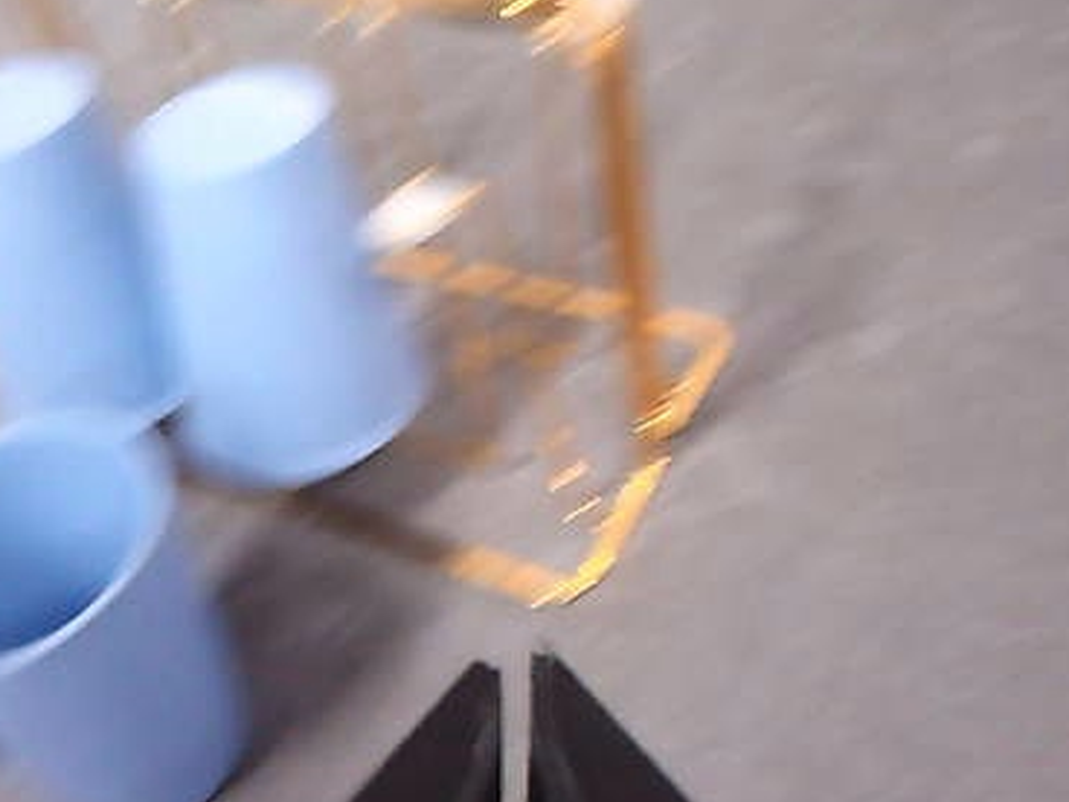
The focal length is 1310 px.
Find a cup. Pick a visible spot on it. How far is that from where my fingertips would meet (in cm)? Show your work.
Where the fingertips would meet: at (518, 706), depth: about 12.3 cm
Cup: at (294, 338), depth: about 39.8 cm
Ahead = object depth - fingertip depth = 39.8 - 12.3 = 27.5 cm
Right of the fingertips: about -6.6 cm
Down from the fingertips: about -4.6 cm
Total distance = sqrt(ahead^2 + right^2 + down^2) = sqrt(27.5^2 + (-6.6)^2 + (-4.6)^2) = 28.7 cm
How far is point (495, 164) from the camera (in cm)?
59.7
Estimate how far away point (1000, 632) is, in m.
0.382
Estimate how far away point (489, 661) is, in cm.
41.1
